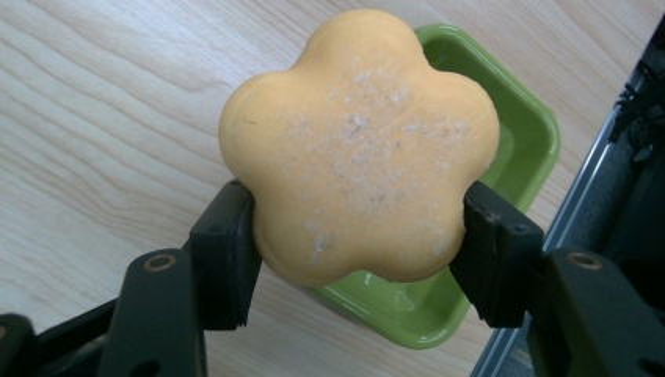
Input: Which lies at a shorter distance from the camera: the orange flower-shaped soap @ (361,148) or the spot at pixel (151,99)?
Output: The orange flower-shaped soap @ (361,148) is in front.
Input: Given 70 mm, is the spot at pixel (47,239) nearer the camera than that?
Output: nope
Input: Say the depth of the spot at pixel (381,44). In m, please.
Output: About 0.067 m from the camera.
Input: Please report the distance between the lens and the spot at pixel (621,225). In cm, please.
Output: Looks like 97.3 cm.
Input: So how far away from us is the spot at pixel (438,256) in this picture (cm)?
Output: 7.6 cm from the camera.
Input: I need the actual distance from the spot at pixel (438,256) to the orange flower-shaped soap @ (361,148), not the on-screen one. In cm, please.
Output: Around 3.0 cm, point to point.
